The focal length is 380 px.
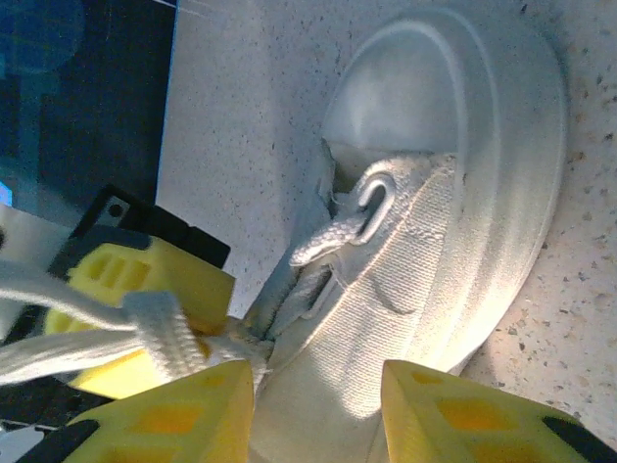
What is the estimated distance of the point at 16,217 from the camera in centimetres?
15.6

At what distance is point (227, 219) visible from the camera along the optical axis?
14.35 inches

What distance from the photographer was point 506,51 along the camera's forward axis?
0.351 ft

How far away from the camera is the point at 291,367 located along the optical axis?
0.422 ft

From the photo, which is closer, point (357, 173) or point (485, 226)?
point (485, 226)

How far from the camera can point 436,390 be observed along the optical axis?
2.85 inches

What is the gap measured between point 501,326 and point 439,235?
0.05m

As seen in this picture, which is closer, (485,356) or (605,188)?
(605,188)

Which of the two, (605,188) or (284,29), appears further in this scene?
(284,29)

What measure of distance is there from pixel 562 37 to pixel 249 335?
14.3 cm

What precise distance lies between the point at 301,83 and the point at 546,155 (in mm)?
186

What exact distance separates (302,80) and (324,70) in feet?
0.09

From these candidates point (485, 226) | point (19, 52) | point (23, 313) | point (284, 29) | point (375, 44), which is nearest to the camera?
point (485, 226)

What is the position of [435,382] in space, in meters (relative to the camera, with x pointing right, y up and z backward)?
(0.025, -0.030, -0.076)

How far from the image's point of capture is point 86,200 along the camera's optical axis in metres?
0.65

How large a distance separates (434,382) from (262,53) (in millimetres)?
308

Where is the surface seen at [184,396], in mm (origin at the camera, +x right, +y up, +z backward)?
(-23, -31, -71)

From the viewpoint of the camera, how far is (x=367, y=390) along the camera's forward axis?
0.396 ft

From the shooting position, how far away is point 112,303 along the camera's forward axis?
121 mm

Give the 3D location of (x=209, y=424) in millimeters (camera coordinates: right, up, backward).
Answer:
(-16, -32, -62)

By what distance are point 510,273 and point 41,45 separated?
697 mm

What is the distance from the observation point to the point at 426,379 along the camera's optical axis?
0.08m

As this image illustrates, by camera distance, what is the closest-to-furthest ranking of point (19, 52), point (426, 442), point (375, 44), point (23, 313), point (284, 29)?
point (426, 442)
point (375, 44)
point (23, 313)
point (284, 29)
point (19, 52)
